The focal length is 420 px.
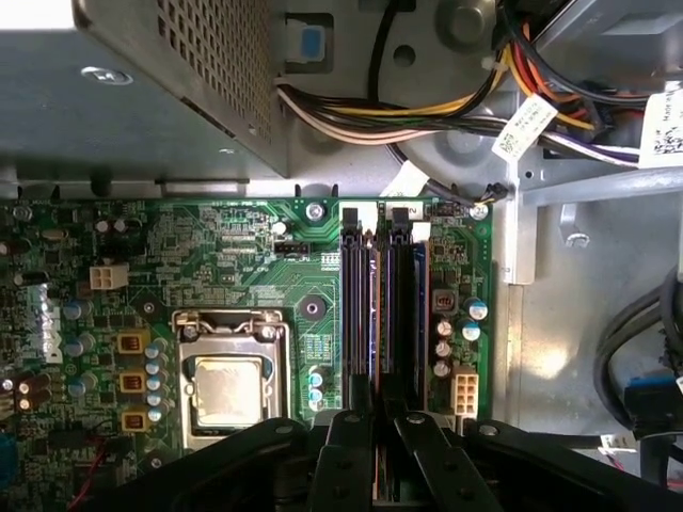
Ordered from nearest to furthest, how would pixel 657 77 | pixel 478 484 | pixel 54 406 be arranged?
pixel 478 484, pixel 657 77, pixel 54 406

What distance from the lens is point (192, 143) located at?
109mm

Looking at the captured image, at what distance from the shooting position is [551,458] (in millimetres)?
90

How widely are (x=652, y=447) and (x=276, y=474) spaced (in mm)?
170

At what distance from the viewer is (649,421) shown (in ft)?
0.600

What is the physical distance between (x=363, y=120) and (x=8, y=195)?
0.167 meters

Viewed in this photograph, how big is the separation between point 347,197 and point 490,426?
0.114 m

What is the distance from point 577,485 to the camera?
8.1cm

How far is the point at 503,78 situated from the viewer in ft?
0.553

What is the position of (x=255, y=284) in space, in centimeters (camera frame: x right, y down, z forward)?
(-3.9, 1.1, 19.1)

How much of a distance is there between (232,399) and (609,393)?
0.590ft

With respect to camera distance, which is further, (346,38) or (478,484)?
(346,38)

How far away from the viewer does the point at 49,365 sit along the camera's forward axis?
196 millimetres

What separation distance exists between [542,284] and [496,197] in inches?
2.14

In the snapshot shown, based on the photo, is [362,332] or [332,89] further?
[332,89]

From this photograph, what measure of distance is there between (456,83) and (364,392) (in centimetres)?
14.2

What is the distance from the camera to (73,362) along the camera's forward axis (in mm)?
196

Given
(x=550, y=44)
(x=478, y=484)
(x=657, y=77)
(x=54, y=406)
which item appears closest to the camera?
(x=478, y=484)

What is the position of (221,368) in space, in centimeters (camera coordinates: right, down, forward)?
(-5.4, 4.9, 18.9)

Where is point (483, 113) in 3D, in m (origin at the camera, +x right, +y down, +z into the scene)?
(0.063, -0.066, 0.187)

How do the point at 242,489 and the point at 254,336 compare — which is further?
the point at 254,336

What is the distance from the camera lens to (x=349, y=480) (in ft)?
0.258

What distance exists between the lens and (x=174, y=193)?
19.3 cm
